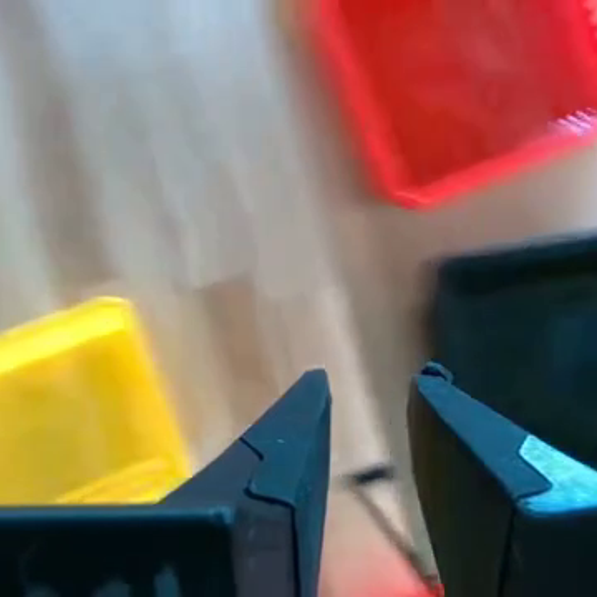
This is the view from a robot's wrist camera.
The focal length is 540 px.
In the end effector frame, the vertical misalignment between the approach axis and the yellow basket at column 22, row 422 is 13.2 cm down.
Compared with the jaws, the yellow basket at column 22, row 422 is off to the left.
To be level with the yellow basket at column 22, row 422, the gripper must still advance 18.8 cm.
